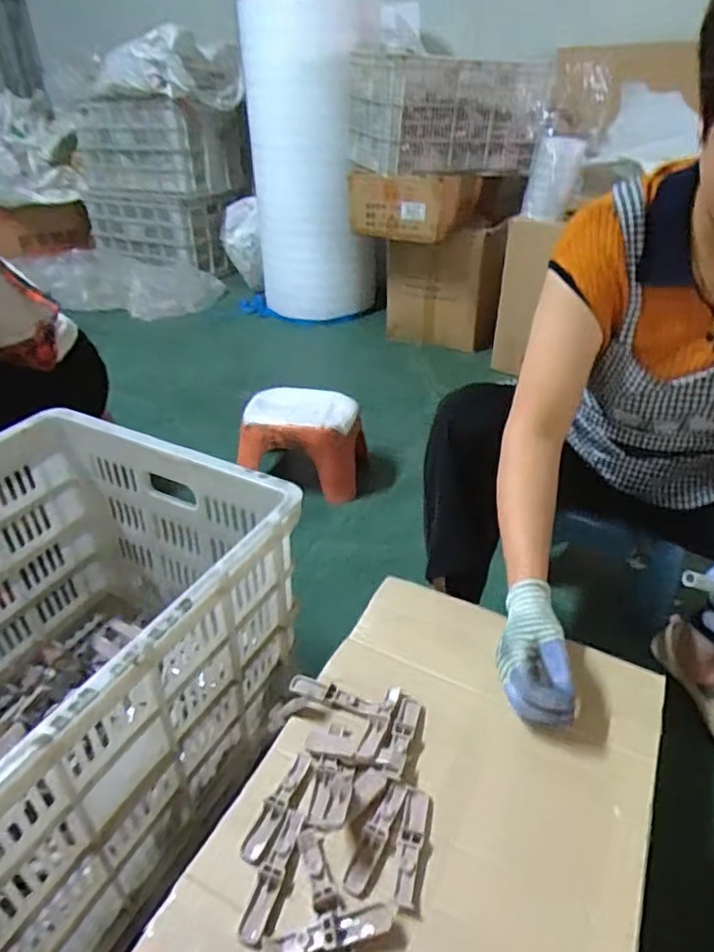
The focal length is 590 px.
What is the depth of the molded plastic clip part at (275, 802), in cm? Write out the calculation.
Opposite edges: (305, 752), (247, 862)
Real span ≈ 11.4 cm
Span in the image = √((305 − 247)² + (862 − 752)²) = 124 px
Distance from the camera = focal length × real span ÷ span in the image = 590 × 11.4 ÷ 124 = 54.2 cm
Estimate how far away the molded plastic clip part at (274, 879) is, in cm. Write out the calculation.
Opposite edges: (291, 811), (248, 947)
Real span ≈ 12.0 cm
Span in the image = √((291 − 248)² + (947 − 811)²) = 143 px
Distance from the camera = focal length × real span ÷ span in the image = 590 × 12.0 ÷ 143 = 49.5 cm
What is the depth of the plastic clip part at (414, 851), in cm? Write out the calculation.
Opposite edges: (420, 790), (401, 910)
Real span ≈ 10.6 cm
Span in the image = √((420 − 401)² + (910 − 790)²) = 121 px
Distance from the camera = focal length × real span ÷ span in the image = 590 × 10.6 ÷ 121 = 51.7 cm
